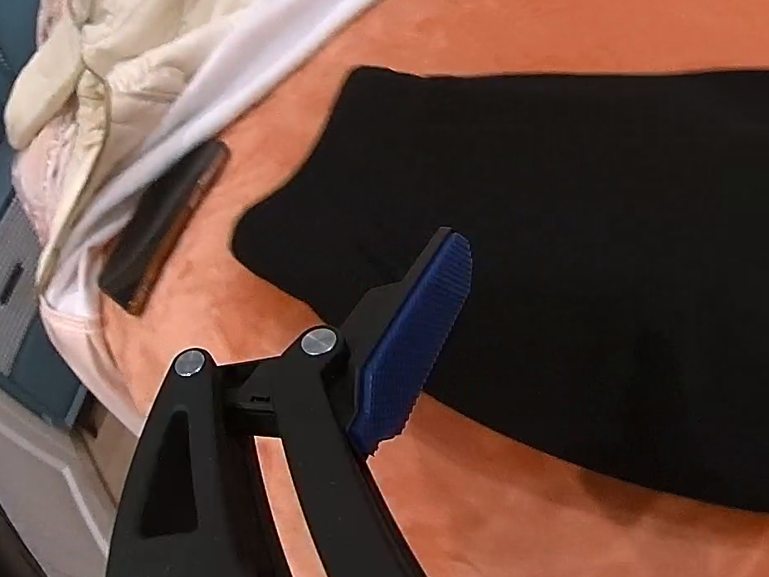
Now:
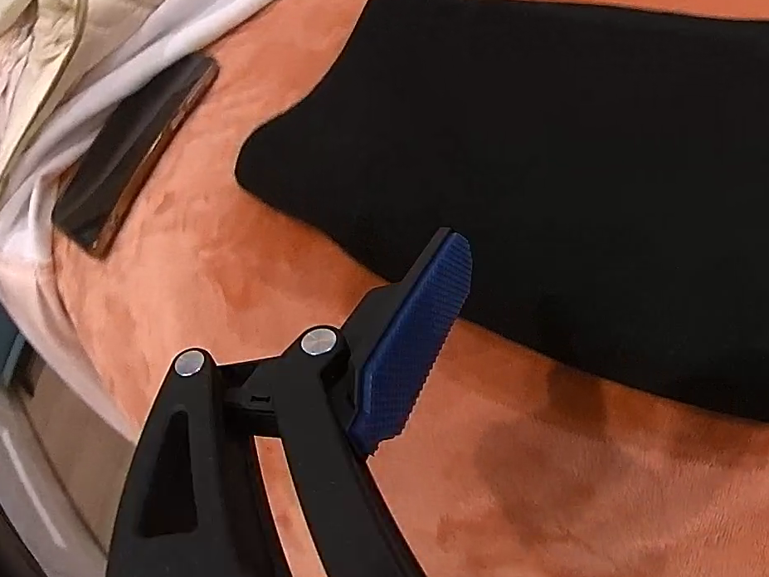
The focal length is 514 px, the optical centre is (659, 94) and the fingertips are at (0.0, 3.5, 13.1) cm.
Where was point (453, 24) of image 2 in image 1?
[410, 103]
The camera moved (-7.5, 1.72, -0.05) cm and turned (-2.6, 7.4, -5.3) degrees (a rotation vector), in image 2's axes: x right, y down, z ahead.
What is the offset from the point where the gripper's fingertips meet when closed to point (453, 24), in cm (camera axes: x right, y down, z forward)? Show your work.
In image 1: (410, 103)
Lens distortion: too large to triangulate
Depth by eye ≈ 26.8 cm
Right of the camera ≈ -11.4 cm
Down from the camera ≈ -3.9 cm
From the fingertips = (right, down, depth) - fingertips = (-11.4, -3.9, 26.8) - (0.0, 3.5, 13.1) = (-11.4, -7.4, 13.7) cm
Would closing now pinch that exact spot? no
